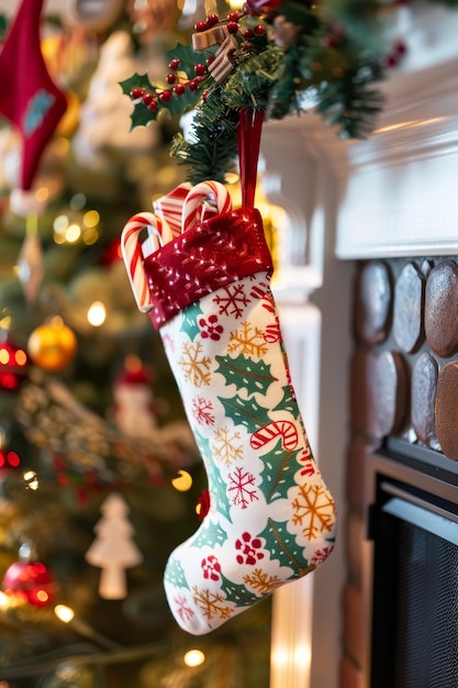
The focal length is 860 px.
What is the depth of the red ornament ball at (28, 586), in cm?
173.7
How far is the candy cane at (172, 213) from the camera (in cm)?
112.8
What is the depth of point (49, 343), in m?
1.962
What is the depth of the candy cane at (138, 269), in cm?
108.4
